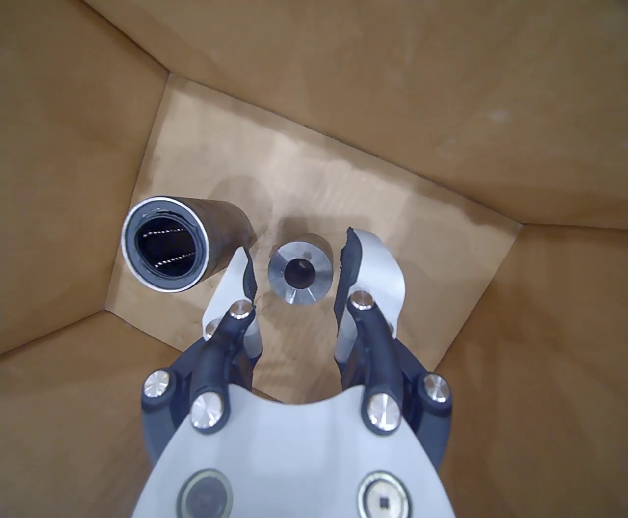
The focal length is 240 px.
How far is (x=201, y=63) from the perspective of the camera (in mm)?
128

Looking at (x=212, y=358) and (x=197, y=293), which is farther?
(x=197, y=293)

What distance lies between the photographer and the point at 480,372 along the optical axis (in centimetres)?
14.4

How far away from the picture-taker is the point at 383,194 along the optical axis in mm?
165

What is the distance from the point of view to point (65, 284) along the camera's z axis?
0.529 feet

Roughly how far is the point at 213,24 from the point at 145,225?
0.315ft

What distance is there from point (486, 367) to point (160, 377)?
17.6 cm

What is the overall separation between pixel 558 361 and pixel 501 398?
0.124 feet

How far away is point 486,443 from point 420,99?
173mm

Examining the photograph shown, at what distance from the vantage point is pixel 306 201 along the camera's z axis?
0.568 ft

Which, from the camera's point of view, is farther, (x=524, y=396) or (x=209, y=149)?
(x=209, y=149)

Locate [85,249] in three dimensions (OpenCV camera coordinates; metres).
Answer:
(-0.169, -0.001, 0.167)

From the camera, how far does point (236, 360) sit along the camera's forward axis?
75mm

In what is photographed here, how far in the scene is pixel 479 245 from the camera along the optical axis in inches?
6.40

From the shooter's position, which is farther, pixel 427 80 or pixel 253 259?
pixel 253 259

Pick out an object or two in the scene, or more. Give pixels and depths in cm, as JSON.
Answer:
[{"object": "small steel cylinder", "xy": [299, 275], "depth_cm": 13.8}, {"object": "box", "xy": [344, 73], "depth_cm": 8.4}, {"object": "dark sleeve", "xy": [168, 242], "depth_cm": 13.1}]

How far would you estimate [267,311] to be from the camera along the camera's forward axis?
0.629 feet

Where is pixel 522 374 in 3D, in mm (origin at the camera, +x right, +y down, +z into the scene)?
(115, 66, 116)
